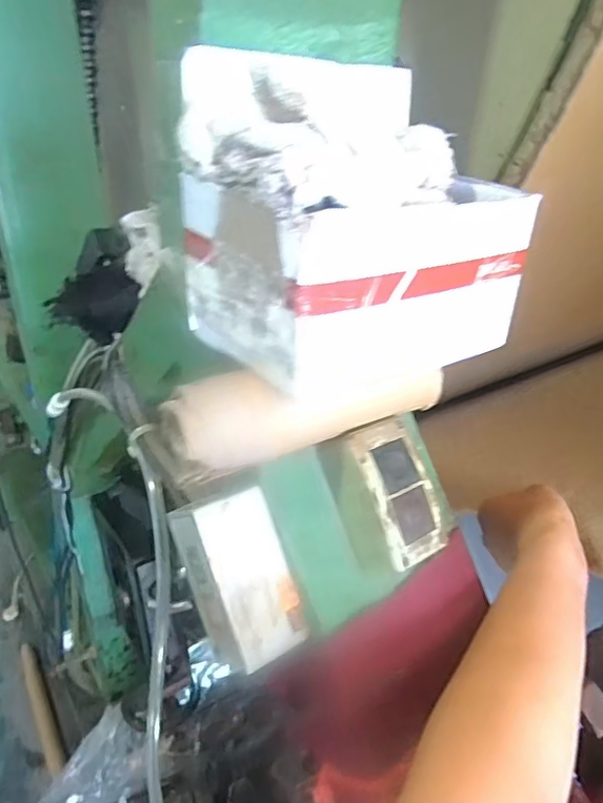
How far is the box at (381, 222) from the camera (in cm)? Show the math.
Opposite edges: (181, 211), (538, 211)
Real size ≈ 18.0 cm
Size in the image = 538 − 181 = 357 px
Focal length ≈ 590 px
Depth = focal length × real size ÷ size in the image = 590 × 18.0 ÷ 357 = 29.7 cm
